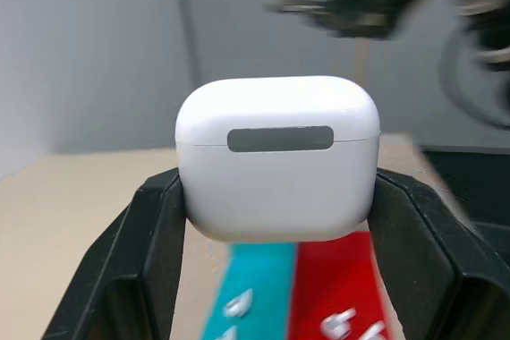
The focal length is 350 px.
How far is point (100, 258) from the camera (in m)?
0.063
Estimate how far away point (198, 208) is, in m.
0.090
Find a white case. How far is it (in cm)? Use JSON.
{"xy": [293, 183], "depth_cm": 8.6}
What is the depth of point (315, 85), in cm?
8.4
